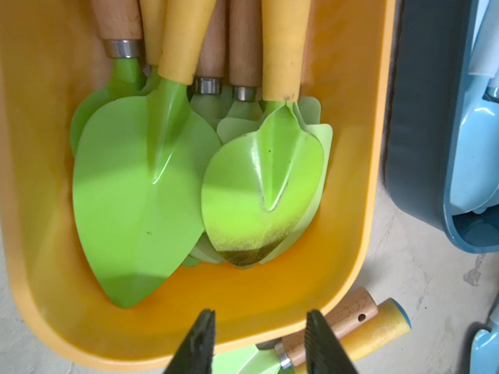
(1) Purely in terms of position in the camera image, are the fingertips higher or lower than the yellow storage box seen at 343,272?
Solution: Lower
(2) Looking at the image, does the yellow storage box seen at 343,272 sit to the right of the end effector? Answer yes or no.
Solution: Yes
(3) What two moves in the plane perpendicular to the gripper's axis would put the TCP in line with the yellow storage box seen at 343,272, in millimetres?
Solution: Right 43 mm / down 26 mm
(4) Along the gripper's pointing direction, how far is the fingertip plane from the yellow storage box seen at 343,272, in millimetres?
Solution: 49 mm
